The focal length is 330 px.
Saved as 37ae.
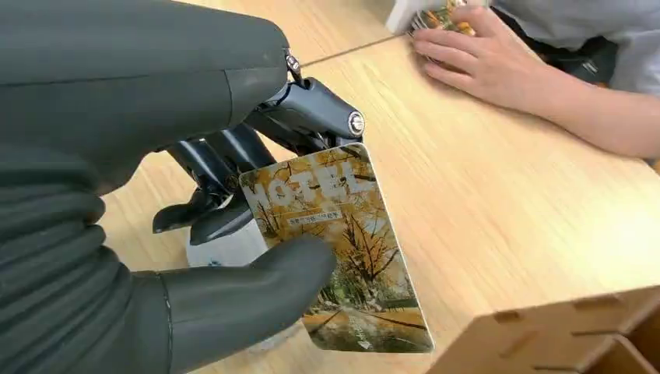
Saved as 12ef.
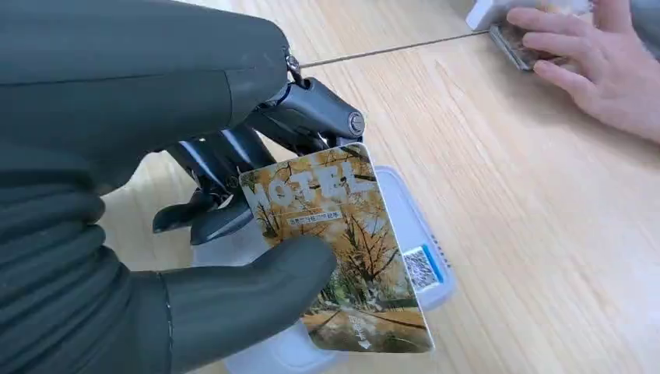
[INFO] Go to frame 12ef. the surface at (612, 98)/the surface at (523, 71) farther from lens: surface at (523, 71)
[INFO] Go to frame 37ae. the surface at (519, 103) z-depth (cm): 36.2
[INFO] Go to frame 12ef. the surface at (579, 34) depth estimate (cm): 28.7
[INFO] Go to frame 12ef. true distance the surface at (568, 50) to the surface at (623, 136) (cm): 10.8
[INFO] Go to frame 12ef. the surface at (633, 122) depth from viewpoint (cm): 28.9
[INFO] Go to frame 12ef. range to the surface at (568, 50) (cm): 28.7
